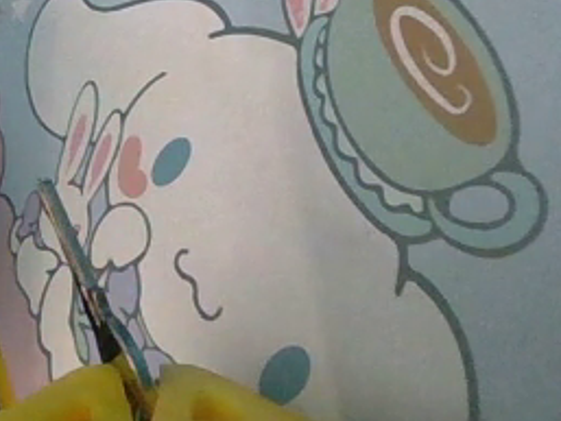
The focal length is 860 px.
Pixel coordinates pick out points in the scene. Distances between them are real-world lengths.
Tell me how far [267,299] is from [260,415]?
0.02 m

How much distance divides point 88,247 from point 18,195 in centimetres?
2.2

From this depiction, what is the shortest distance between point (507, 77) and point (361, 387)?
0.117 feet

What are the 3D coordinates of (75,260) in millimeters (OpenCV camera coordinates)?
(-30, 7, 125)

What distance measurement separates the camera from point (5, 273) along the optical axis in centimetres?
14.0

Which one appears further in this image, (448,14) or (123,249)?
(123,249)

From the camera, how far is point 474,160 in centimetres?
9.2

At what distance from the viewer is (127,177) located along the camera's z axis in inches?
4.89

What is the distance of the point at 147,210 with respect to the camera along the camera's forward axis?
12.0cm

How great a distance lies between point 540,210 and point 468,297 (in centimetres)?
1.1

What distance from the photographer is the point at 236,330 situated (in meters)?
0.11

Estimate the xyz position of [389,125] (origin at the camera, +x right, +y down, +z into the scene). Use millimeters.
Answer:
(12, -10, 98)

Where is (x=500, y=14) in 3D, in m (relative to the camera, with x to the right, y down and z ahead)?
(0.023, -0.021, 0.092)

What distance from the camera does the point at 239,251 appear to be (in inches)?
4.29

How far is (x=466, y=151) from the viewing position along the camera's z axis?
0.302 ft

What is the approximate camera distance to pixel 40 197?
137 millimetres

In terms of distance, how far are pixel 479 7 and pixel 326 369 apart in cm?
4.3

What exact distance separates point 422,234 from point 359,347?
0.55 inches

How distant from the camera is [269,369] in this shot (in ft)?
0.34
